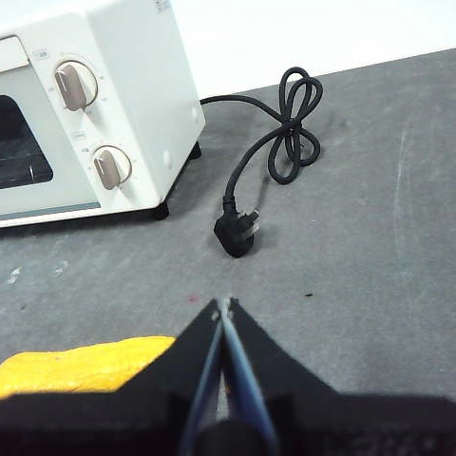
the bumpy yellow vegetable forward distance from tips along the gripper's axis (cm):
8.6
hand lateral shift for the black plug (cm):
1.1 right
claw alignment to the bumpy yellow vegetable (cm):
6.9 left / 9.2 down
